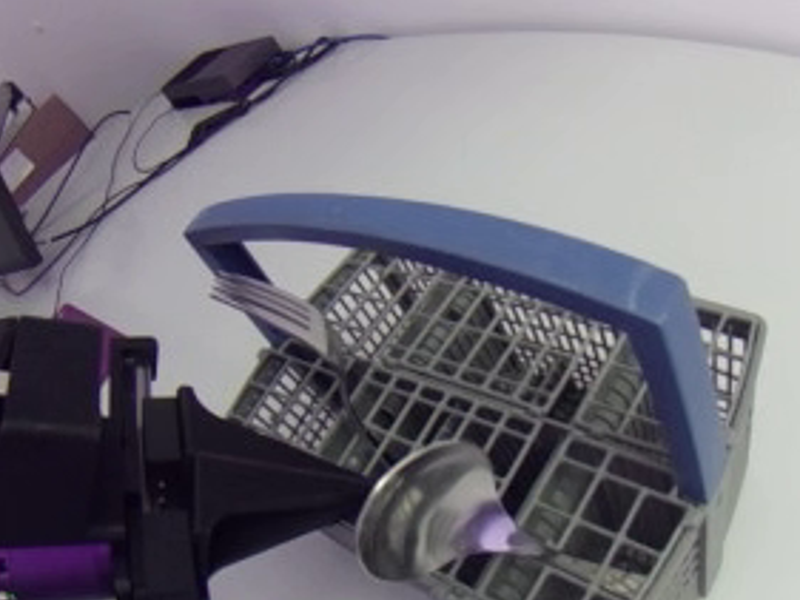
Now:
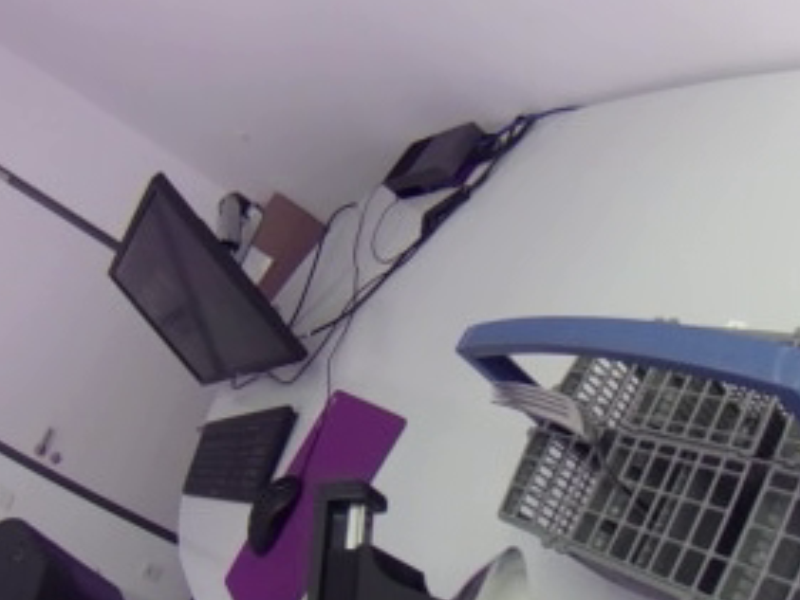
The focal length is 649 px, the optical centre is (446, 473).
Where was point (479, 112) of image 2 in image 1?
[282, 27]
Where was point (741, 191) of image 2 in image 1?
[549, 141]
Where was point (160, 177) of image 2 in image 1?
out of view
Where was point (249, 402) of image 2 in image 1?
out of view
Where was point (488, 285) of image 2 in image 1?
hidden
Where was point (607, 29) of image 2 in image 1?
out of view
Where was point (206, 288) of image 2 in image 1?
out of view
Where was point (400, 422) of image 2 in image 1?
hidden
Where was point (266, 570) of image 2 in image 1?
out of view
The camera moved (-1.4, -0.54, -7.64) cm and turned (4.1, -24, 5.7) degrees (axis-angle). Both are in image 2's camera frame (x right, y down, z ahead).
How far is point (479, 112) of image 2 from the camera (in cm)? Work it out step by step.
Match in image 1: (282, 27)
Lens distortion: too large to triangulate
Estimated depth ≈ 105.0 cm
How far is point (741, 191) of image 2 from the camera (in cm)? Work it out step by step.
Match in image 1: (549, 141)
Lens distortion: too large to triangulate
Estimated depth ≈ 53.9 cm
